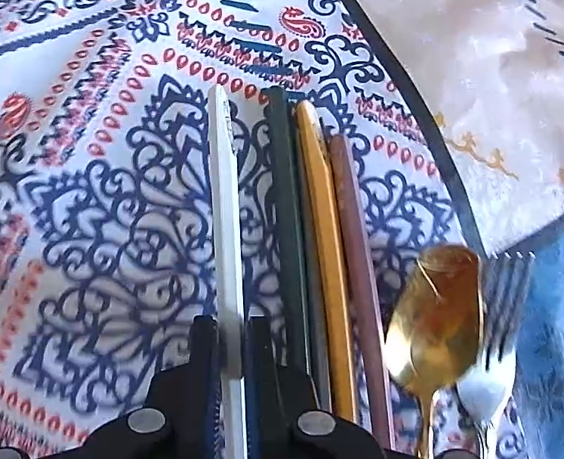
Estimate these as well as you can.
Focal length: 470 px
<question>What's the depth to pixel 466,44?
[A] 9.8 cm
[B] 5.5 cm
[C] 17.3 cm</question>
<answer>C</answer>
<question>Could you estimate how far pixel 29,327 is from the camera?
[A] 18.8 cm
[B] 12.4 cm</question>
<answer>B</answer>
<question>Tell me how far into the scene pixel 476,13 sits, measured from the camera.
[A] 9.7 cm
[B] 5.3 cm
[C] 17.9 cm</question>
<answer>C</answer>
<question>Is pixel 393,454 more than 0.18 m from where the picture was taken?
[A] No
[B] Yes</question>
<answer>A</answer>
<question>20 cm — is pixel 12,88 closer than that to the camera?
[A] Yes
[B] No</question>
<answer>A</answer>
